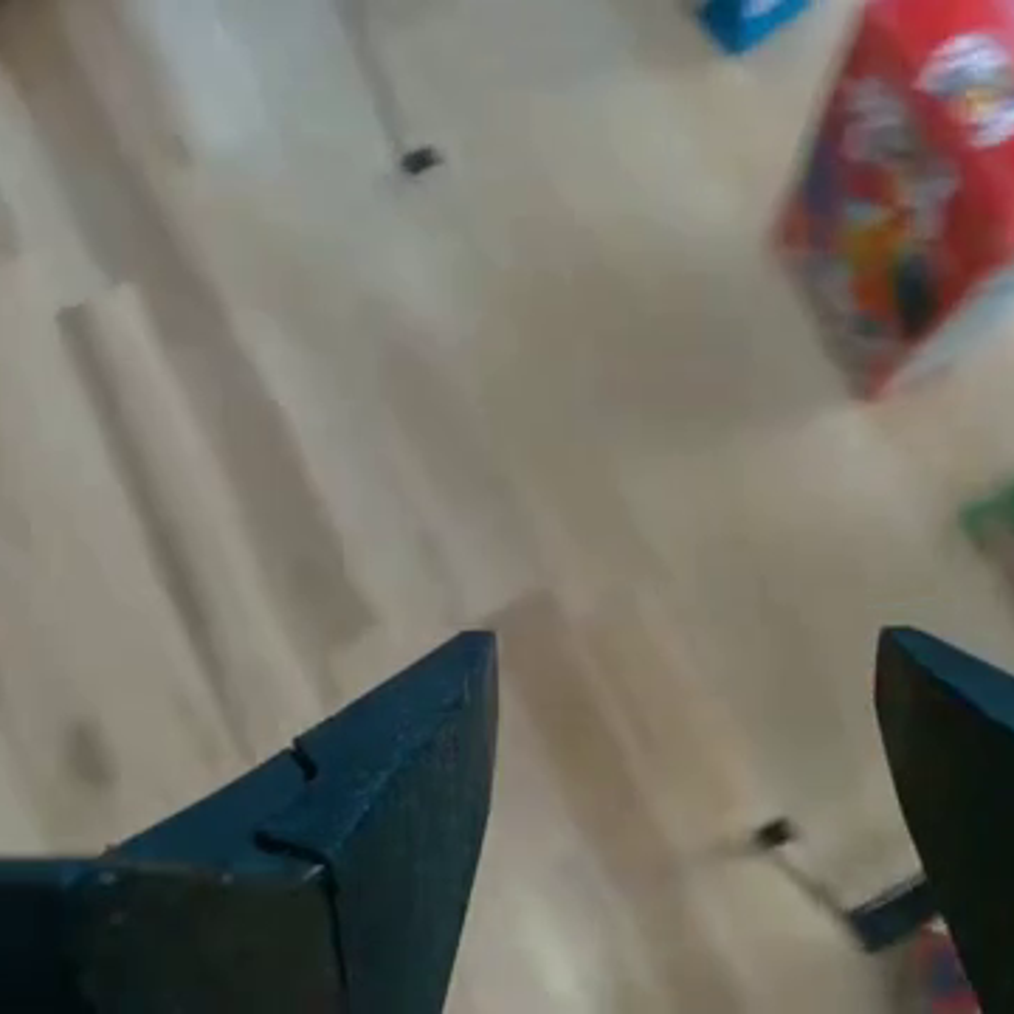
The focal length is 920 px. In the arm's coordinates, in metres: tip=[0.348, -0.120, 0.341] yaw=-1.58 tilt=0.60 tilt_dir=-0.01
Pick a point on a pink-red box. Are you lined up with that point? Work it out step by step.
Pink-red box: at (950, 184)
Spot straight below the gripper: (634, 714)
Gap right in the image: about 0.072 m
Gap up in the image: about 0.123 m
Image right, in the arm's axes = (cos(yaw), sin(yaw)) = (cos(-1.58), sin(-1.58)) = (-0.009, -1.000)
Image up, in the arm's axes = (-sin(yaw), cos(yaw)) = (1.000, -0.009)
Move = gap right * image right + gap up * image up = 0.072 * (-0.009, -1.000) + 0.123 * (1.000, -0.009) = (0.122, -0.073) m
New position = tip + move = (0.348, -0.120) + (0.122, -0.073) = (0.470, -0.193) m
Length of the move = sqrt(0.122^2 + (-0.073)^2) = 0.142 m
Lined up (within 0.02 m)? 0.142 >= 0.02, so no
